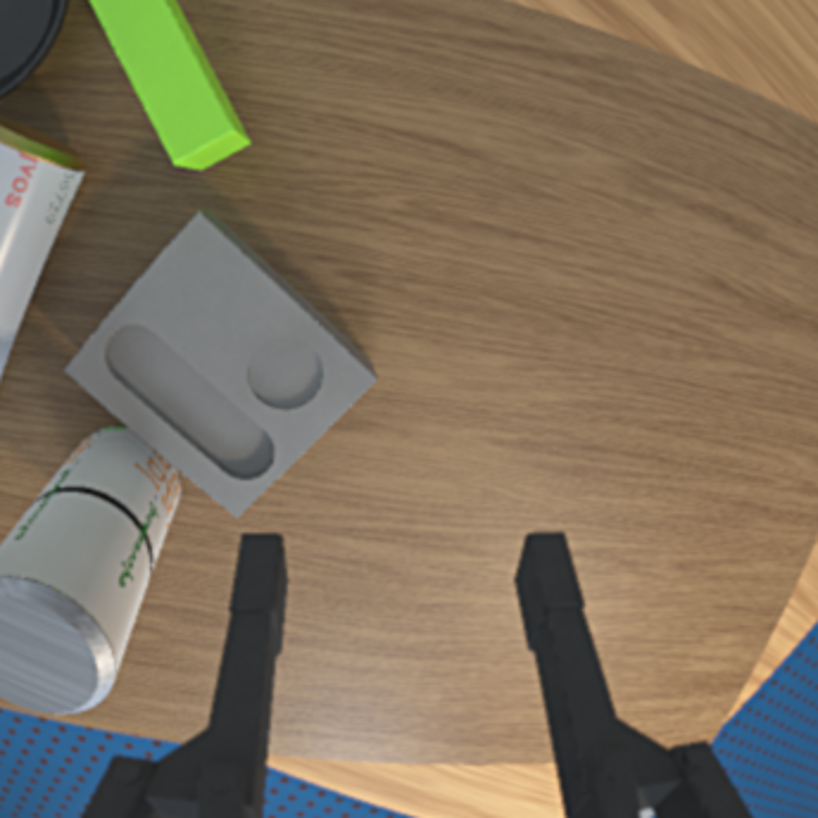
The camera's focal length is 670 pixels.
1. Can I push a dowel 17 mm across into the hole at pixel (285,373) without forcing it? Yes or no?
Yes
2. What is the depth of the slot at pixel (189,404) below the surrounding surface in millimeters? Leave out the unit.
7
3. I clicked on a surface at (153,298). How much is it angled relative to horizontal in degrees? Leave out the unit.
0
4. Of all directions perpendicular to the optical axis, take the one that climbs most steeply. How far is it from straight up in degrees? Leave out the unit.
70
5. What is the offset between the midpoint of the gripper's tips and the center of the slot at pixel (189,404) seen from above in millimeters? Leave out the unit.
68
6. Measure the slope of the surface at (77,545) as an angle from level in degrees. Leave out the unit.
90
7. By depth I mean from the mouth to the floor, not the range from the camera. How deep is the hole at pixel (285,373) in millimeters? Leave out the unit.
3
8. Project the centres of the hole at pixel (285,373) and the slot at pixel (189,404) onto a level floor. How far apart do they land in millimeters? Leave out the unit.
41
